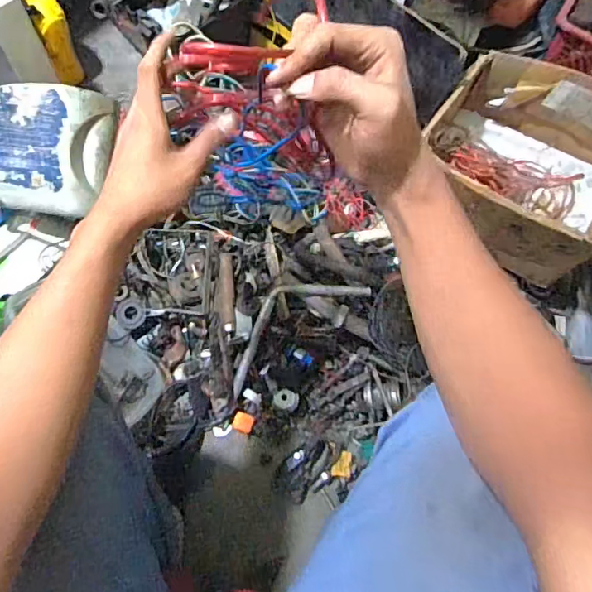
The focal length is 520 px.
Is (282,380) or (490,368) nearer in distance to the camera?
(490,368)

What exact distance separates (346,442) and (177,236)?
1.391 ft

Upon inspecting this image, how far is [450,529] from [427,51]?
2.003 ft

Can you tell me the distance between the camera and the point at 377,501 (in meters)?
0.48

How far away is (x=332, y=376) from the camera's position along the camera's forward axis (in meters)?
0.84

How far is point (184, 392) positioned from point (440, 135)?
599 millimetres

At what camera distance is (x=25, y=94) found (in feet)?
2.26

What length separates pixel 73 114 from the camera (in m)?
0.70

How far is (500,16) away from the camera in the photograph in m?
0.84

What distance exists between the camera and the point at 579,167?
0.86m

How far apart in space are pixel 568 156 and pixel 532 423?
2.108 feet

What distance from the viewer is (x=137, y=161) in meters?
0.39

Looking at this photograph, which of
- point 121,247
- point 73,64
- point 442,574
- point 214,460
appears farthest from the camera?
point 73,64

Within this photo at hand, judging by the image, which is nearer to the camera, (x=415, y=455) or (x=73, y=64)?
(x=415, y=455)

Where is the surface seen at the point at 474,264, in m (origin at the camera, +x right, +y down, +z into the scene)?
(0.118, -0.023, 0.373)

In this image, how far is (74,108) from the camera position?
70.2 cm

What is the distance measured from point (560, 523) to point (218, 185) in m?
0.63

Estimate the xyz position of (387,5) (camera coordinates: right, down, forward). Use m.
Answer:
(0.125, -0.411, 0.720)

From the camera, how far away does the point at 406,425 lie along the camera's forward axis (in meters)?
0.49

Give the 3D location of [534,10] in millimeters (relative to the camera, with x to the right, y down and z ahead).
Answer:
(362, -445, 824)

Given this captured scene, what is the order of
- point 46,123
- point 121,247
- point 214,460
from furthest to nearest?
point 214,460 > point 46,123 > point 121,247

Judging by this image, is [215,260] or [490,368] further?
[215,260]

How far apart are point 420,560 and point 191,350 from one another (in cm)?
50.0
